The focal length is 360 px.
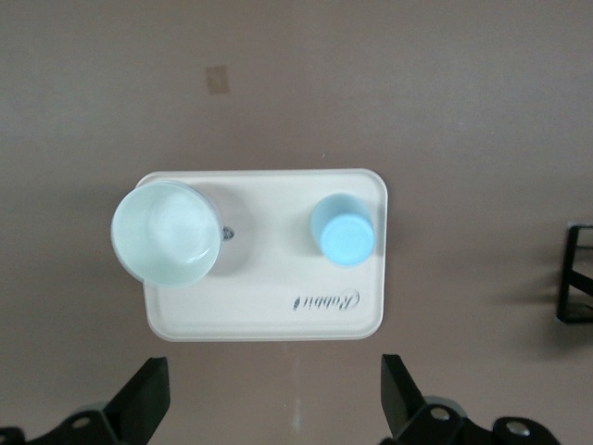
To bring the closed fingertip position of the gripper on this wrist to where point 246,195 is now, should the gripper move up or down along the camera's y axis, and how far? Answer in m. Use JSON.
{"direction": "up", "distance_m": 0.101}

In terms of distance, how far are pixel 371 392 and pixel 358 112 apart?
37.8cm

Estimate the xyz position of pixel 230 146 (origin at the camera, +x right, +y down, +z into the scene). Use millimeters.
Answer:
(-82, -95, 427)

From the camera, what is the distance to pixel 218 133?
424mm

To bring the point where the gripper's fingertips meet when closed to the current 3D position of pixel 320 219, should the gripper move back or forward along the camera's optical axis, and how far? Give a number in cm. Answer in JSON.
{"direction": "forward", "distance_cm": 23.2}

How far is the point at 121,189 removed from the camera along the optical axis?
44.0 cm

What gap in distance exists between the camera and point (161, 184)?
391mm

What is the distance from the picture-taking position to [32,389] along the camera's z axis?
1.655 feet

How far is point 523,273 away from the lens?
0.462 metres

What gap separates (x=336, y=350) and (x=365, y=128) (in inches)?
11.56

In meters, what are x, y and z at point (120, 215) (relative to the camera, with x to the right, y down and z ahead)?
(-0.195, -0.012, 0.390)

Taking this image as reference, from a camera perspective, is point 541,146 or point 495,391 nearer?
point 541,146

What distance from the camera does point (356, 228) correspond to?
0.358m

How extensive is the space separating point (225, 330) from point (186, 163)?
0.224 m

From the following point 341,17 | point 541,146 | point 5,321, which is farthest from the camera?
point 5,321

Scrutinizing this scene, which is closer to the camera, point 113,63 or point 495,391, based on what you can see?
point 113,63

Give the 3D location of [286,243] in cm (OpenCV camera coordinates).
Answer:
(-1.6, 2.1, 45.4)

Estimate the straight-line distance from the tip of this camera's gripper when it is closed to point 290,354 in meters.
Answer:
0.345

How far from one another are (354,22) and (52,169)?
1.301 ft

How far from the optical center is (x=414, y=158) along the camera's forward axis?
43.0cm

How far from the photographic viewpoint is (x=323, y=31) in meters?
0.398

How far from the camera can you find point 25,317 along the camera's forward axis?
48.0 centimetres

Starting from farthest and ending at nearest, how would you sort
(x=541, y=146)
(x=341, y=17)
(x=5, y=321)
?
1. (x=5, y=321)
2. (x=541, y=146)
3. (x=341, y=17)

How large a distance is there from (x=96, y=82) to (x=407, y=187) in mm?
385

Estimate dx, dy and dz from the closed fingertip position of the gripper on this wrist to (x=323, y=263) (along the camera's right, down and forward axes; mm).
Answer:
(42, -15, 296)

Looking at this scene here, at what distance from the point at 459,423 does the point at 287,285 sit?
0.372 metres

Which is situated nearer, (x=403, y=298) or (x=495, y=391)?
(x=403, y=298)
